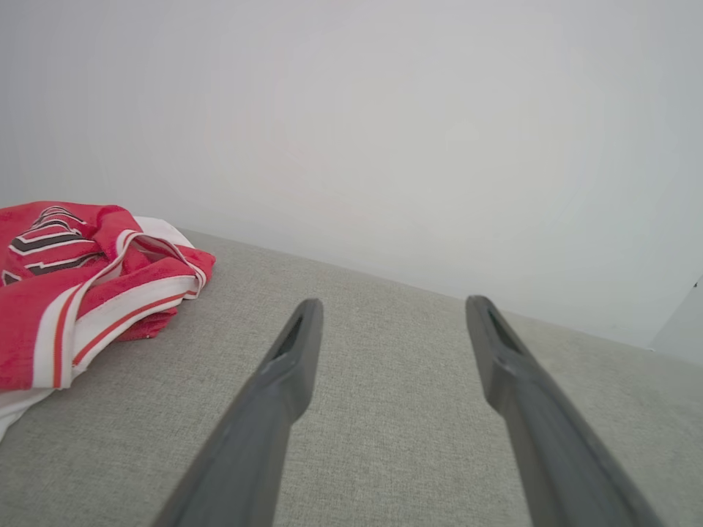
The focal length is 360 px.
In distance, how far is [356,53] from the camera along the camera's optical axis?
43.1cm

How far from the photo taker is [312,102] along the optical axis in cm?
46.3

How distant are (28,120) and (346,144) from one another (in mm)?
430

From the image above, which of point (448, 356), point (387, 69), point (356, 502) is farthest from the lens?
point (387, 69)

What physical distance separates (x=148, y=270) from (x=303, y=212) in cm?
28.6

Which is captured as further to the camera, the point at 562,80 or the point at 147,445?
the point at 562,80

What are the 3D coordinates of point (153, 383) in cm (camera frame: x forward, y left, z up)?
(25.4, 13.0, -8.0)

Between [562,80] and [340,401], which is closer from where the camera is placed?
[340,401]

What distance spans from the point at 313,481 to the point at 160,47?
512mm

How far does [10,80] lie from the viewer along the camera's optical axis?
484 millimetres

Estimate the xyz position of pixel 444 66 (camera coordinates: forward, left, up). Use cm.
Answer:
(42.4, -11.5, 24.4)

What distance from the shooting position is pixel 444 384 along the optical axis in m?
0.28

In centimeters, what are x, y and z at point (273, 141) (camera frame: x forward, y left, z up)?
(49.1, 10.3, 16.4)

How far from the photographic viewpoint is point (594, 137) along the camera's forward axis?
1.418 ft

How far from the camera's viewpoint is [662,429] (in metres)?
0.27

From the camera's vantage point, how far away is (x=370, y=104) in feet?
1.49

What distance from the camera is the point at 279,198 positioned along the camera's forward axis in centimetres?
52.5

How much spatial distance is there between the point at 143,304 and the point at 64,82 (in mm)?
418

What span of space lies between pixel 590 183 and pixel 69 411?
58.9 cm

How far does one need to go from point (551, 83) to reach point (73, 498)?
56.7 centimetres

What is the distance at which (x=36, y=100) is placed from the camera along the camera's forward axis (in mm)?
496

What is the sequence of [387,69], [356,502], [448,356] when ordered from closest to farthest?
[356,502]
[448,356]
[387,69]

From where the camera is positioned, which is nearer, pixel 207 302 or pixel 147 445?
pixel 147 445
